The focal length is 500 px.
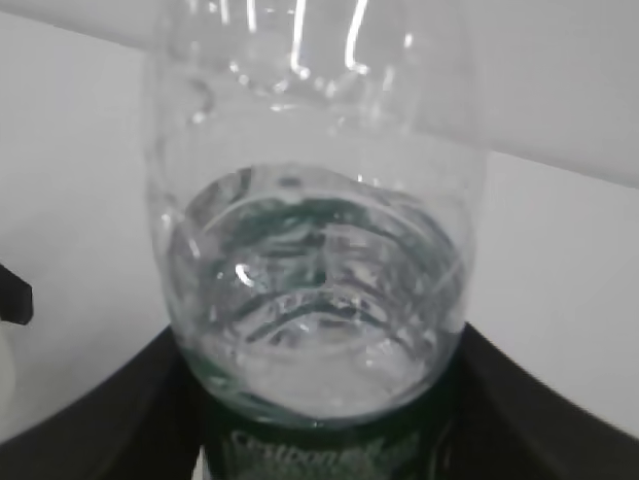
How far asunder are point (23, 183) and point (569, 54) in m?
0.442

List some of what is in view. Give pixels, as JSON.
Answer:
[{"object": "water", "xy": [317, 302]}]

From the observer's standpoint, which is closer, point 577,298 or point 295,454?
point 295,454

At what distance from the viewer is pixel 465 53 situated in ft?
1.409

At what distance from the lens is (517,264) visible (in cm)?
38.8

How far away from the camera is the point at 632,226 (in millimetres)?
435

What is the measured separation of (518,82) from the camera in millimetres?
436

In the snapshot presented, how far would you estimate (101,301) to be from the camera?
315mm

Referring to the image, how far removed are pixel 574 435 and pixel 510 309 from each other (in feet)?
0.978

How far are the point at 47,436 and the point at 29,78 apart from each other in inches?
21.17

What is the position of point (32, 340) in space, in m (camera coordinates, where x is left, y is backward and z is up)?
(0.162, -0.290, -0.056)

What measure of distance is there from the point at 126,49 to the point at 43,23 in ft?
0.394

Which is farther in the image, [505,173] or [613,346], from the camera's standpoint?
[505,173]

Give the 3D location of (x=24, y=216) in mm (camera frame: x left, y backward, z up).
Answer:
(210, -362, 17)

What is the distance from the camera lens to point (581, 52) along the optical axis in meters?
0.401

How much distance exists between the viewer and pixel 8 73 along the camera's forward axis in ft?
1.673

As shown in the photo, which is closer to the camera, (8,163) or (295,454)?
(295,454)

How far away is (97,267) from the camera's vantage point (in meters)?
0.336
